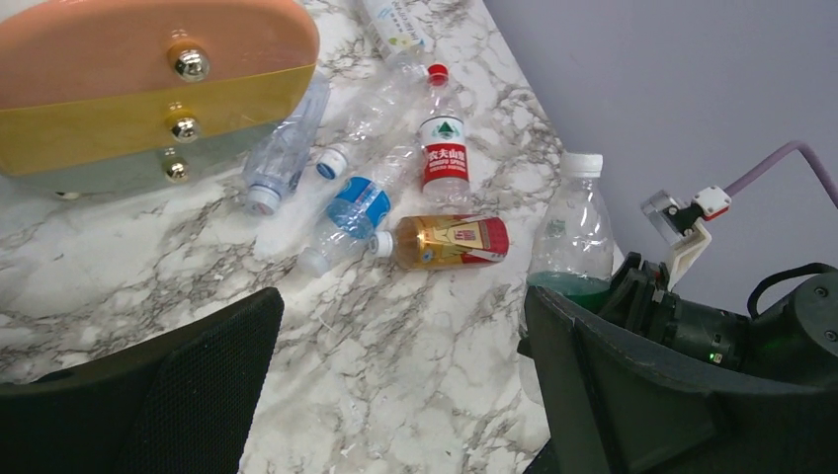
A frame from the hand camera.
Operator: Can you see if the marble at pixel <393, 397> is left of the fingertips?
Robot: yep
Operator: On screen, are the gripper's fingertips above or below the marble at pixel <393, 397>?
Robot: In the frame, the gripper's fingertips are above the marble at pixel <393, 397>.
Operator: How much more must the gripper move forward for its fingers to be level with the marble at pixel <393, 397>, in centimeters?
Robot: 9.7 centimeters ahead.
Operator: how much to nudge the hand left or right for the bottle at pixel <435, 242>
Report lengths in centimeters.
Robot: Roughly 2.4 centimeters right.
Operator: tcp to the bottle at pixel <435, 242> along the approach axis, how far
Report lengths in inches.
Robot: Roughly 9.5 inches ahead of the tips.
